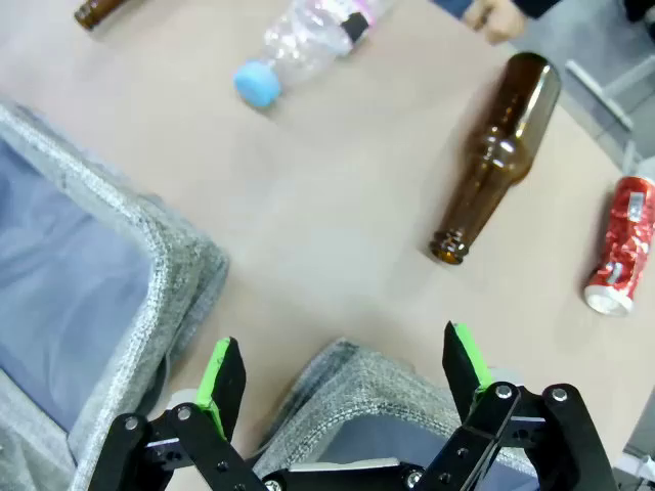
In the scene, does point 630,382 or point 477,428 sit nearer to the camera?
point 477,428

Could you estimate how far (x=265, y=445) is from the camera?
0.23 m

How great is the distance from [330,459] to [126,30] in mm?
383

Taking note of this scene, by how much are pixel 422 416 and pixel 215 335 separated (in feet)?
0.50

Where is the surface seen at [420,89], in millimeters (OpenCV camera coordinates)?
(75, -132, 276)

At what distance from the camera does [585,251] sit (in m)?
0.28

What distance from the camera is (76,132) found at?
23.9 centimetres

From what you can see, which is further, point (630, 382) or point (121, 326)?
point (630, 382)

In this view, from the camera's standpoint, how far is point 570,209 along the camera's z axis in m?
0.28

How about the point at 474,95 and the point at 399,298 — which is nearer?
the point at 399,298

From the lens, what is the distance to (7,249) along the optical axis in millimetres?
217

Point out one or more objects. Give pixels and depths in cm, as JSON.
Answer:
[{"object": "brown bottle", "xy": [503, 154], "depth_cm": 23.0}, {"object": "crushed red can", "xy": [619, 256], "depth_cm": 24.6}]

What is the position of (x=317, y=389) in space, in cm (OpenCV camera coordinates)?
(-0.6, 8.6, 22.5)

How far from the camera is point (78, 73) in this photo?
24.3cm

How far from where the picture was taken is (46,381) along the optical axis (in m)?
0.21

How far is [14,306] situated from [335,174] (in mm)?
271

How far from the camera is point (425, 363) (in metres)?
0.26

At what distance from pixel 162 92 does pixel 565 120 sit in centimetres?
36.2
